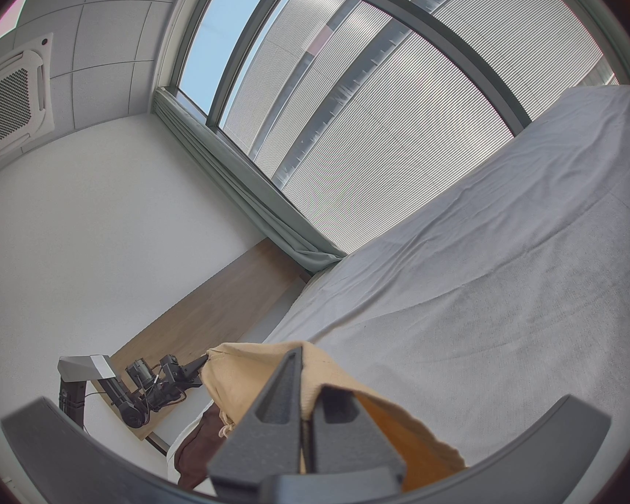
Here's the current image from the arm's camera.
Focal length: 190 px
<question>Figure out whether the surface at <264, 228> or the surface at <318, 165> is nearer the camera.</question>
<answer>The surface at <318, 165></answer>
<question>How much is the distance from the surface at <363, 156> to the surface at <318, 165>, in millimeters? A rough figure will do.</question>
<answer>290 millimeters</answer>
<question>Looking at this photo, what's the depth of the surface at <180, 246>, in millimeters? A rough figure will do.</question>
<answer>1065 millimeters</answer>
